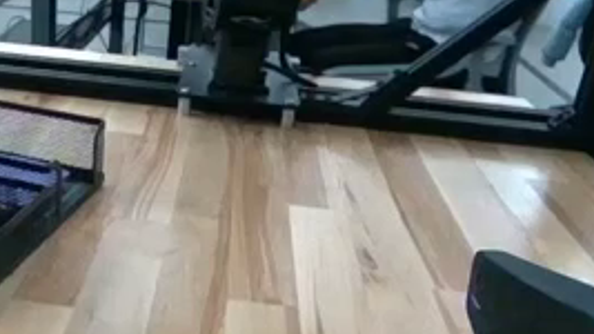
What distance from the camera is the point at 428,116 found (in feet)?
2.56

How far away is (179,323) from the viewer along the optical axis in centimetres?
41.0

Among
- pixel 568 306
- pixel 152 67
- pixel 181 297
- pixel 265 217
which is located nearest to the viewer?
pixel 568 306

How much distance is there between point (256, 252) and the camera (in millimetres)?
501

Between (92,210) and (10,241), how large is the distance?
101 mm

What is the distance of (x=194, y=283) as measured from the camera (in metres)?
0.45

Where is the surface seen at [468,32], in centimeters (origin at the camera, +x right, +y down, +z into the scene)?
(16.2, -13.1, 74.5)

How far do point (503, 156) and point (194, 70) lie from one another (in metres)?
0.33

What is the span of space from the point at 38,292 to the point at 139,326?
0.218 ft

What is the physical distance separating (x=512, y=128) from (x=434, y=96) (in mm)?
91

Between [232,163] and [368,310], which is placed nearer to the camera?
[368,310]

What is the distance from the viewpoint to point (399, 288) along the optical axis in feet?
1.60

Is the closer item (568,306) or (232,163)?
(568,306)

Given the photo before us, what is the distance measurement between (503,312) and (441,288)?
15.84 inches

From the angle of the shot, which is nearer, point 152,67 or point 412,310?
point 412,310

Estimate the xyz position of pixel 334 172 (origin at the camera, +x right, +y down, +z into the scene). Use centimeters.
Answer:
(3.0, 0.5, 64.8)

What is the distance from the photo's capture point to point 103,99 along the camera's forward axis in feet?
2.44

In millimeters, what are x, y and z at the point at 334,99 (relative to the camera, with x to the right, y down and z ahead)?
(36, -71, 774)

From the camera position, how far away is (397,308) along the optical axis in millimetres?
466

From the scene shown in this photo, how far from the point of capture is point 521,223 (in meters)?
0.61

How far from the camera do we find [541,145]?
2.611ft

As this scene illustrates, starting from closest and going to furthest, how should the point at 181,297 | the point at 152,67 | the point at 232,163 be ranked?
1. the point at 181,297
2. the point at 232,163
3. the point at 152,67

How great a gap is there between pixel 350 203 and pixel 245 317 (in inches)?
7.45
